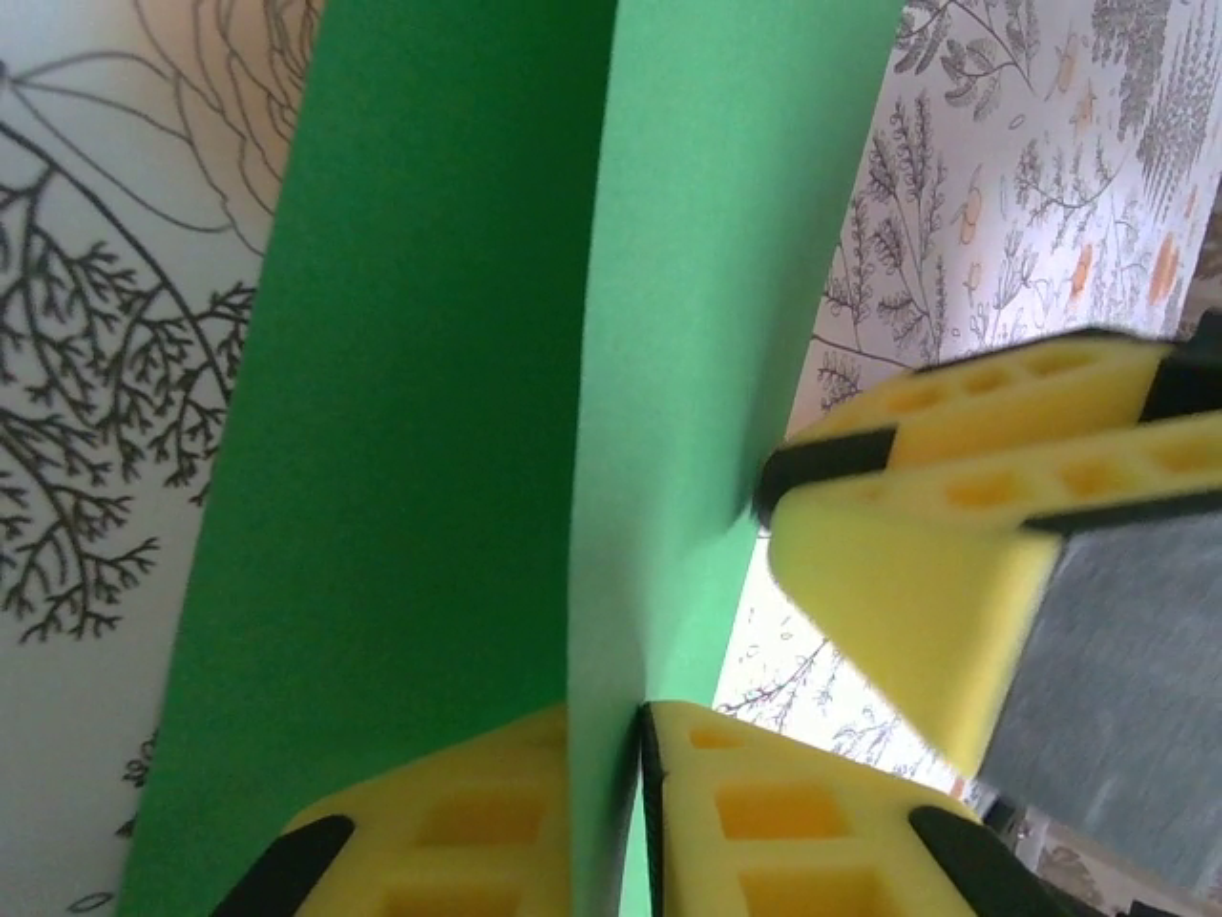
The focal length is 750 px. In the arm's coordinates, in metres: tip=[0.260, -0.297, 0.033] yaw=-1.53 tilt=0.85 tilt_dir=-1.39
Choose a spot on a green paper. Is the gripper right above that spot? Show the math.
Green paper: pixel (375, 616)
Going straight down, the gripper lands at: (532, 673)
Error right in the image ≈ -0.022 m
Error up in the image ≈ 0.020 m
Image right, in the arm's axes = (cos(yaw), sin(yaw)) = (cos(-1.53), sin(-1.53)) = (0.041, -0.999)
Image up, in the arm's axes = (-sin(yaw), cos(yaw)) = (0.999, 0.041)
Move = error right * image right + error up * image up = -0.022 * (0.041, -0.999) + 0.020 * (0.999, 0.041) = (0.019, 0.023) m
New position = tip + move = (0.260, -0.297) + (0.019, 0.023) = (0.279, -0.274) m
Distance to move = sqrt(0.019^2 + 0.023^2) = 0.030 m
Lined up (within 0.02 m)? 0.030 >= 0.02, so no
